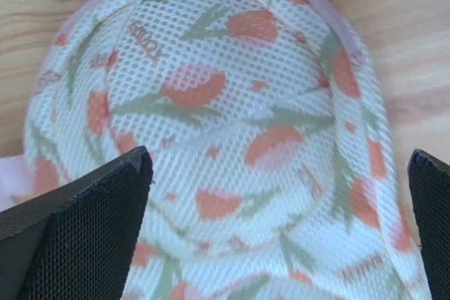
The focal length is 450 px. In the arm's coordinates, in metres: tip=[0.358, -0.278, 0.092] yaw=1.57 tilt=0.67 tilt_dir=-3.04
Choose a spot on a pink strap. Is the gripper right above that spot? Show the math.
Pink strap: at (0, 179)
Going straight down, the gripper lands at: (291, 111)
Error right in the picture ≈ -0.165 m
Error up in the picture ≈ -0.047 m
Picture right, in the arm's axes = (cos(yaw), sin(yaw)) = (cos(1.57), sin(1.57)) = (0.001, 1.000)
Picture up, in the arm's axes = (-sin(yaw), cos(yaw)) = (-1.000, 0.001)
Move = error right × picture right + error up × picture up = -0.165 × (0.001, 1.000) + (-0.047) × (-1.000, 0.001) = (0.047, -0.165) m
New position = tip + move = (0.358, -0.278) + (0.047, -0.165) = (0.405, -0.443) m
Distance to move = √(0.047² + (-0.165)²) = 0.172 m
Lined up (within 0.02 m)? 0.172 ≥ 0.02, so no
